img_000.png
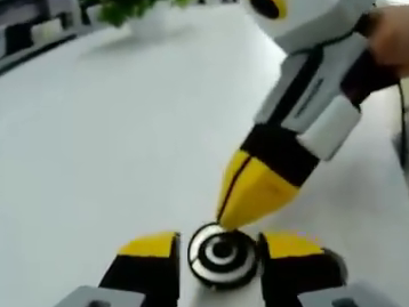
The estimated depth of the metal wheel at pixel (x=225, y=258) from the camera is 0.141 m.
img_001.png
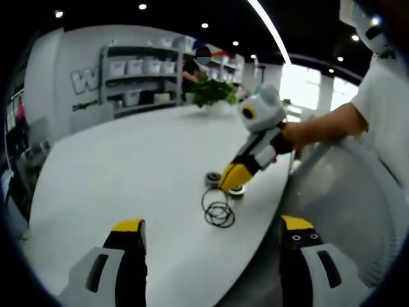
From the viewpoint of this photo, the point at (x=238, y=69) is 3.826 m away.
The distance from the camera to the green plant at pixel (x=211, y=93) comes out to 0.836 m.
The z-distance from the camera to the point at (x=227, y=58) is 3.071 m.
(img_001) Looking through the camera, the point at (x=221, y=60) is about 2.955 m away.
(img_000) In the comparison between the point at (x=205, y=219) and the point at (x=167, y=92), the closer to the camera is the point at (x=205, y=219).
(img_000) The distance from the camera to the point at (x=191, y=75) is 0.422 m.
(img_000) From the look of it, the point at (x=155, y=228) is 0.185 m from the camera.
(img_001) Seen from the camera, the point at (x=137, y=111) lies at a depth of 2.338 m.
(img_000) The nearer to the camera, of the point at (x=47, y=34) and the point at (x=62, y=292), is the point at (x=62, y=292).
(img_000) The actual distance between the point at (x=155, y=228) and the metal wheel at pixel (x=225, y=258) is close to 0.068 m.
